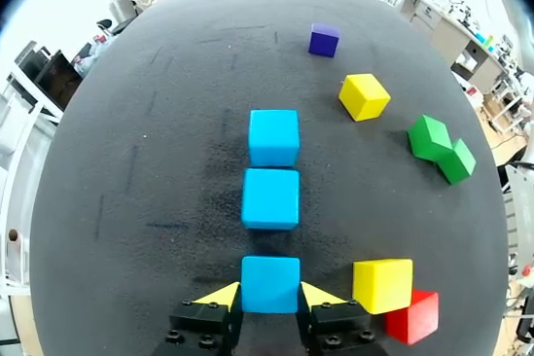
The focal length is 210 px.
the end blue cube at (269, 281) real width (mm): 30
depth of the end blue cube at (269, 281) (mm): 101
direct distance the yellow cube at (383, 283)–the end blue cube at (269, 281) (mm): 66
